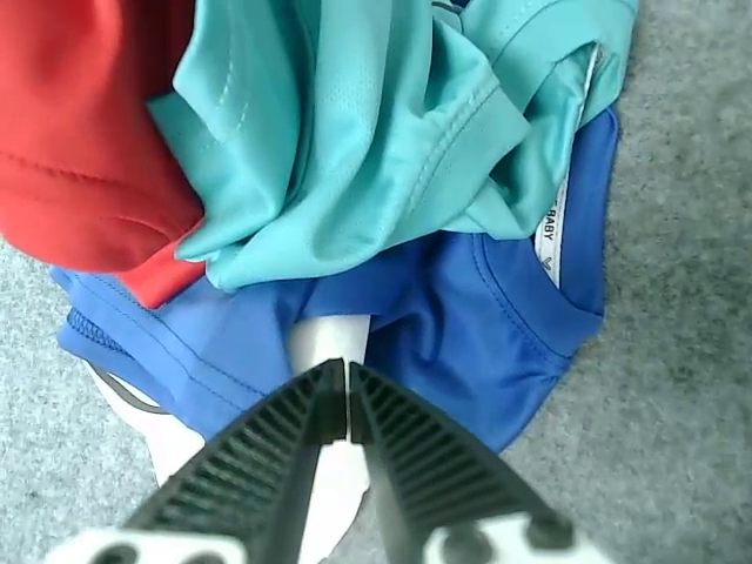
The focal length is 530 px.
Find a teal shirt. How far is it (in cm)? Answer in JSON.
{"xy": [353, 131], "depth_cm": 14.4}
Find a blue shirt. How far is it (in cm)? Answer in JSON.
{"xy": [470, 328], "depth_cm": 22.5}
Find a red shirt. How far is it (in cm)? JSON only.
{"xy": [81, 131], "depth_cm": 12.3}
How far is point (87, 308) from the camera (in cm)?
22.6
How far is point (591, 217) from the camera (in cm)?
21.6
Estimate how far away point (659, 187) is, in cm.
21.5
